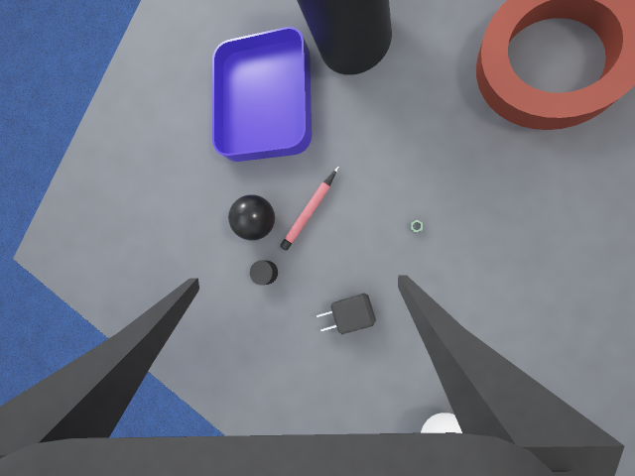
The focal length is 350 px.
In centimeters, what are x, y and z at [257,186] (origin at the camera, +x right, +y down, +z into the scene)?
(-6.0, -5.1, 34.9)

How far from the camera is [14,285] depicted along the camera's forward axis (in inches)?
56.43

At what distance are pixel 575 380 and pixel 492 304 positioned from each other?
7.8 cm

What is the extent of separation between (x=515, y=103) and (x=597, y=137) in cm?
7.2

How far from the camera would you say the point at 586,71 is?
27.9 cm

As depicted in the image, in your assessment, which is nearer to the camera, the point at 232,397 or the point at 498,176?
the point at 498,176

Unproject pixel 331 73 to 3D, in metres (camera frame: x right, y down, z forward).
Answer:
(0.014, -0.160, 0.338)

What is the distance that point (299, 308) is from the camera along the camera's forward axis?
0.33 metres

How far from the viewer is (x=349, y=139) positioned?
32.7 cm

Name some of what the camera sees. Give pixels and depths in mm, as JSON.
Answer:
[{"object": "nut", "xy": [420, 223], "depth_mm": 299}, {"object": "cap", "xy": [263, 272], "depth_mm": 325}, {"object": "ball", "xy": [251, 217], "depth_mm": 303}, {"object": "plug", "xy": [351, 313], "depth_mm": 296}, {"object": "tray", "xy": [262, 95], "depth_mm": 352}, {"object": "pen", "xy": [308, 211], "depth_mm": 324}]

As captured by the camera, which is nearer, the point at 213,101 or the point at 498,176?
the point at 498,176

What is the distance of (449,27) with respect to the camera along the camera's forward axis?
31.1cm

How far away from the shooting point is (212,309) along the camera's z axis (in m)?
0.35

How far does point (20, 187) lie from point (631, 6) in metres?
1.92

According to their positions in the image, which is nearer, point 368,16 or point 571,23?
point 368,16

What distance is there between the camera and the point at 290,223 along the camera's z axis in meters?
0.34

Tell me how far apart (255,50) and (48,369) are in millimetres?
1565

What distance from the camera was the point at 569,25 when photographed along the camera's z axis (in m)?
0.29
